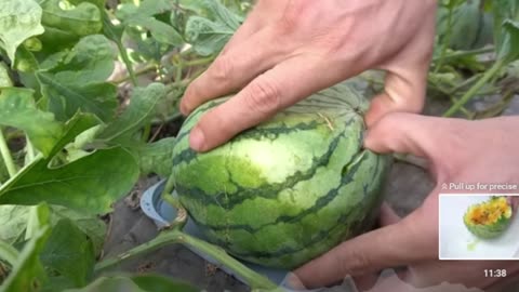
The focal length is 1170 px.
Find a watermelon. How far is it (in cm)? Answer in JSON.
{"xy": [284, 181], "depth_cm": 80.0}
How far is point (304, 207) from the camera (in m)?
0.805
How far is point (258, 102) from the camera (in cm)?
79.2
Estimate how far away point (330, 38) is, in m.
0.803
